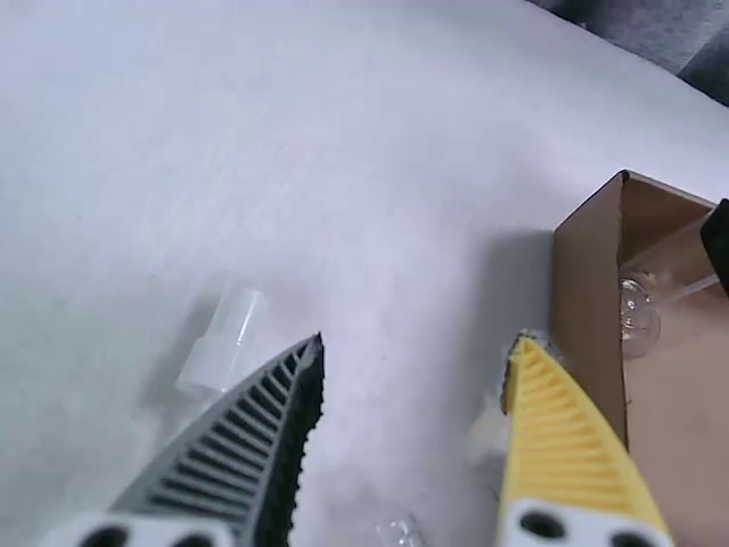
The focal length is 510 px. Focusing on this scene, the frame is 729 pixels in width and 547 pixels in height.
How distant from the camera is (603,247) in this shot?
212 mm

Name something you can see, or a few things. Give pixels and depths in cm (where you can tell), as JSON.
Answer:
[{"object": "box", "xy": [587, 286], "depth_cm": 21.4}, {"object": "clear bottle", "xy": [638, 313]}]

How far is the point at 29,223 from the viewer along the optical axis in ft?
0.642

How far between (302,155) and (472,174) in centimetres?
8.8

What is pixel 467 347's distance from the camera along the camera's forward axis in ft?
0.711

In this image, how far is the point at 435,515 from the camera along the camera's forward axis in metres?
0.182

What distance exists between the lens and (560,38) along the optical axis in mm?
354

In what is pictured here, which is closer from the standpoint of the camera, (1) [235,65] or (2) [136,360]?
(2) [136,360]

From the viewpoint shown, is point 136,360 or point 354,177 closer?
point 136,360

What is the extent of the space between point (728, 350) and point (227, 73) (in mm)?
278

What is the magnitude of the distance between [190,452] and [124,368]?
10.5 cm

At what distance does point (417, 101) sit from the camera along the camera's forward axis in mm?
285

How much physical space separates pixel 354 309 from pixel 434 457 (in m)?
0.065

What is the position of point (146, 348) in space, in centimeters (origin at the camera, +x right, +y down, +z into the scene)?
(-7.8, 2.6, 18.4)

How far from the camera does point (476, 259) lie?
0.789ft

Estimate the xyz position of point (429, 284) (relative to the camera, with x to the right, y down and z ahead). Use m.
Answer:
(0.029, 0.003, 0.227)

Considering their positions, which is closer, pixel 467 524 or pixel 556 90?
pixel 467 524

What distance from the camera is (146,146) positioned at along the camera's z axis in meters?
0.224
